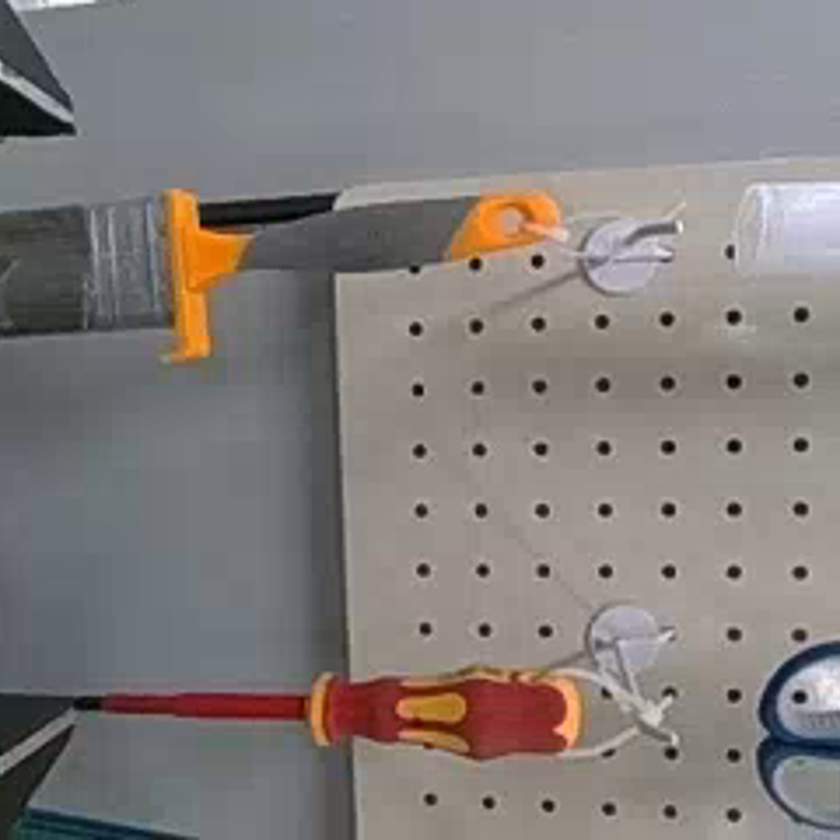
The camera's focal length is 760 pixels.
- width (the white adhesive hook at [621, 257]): 41 mm
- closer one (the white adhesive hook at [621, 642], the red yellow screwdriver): the red yellow screwdriver
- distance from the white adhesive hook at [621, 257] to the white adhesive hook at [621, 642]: 180 mm
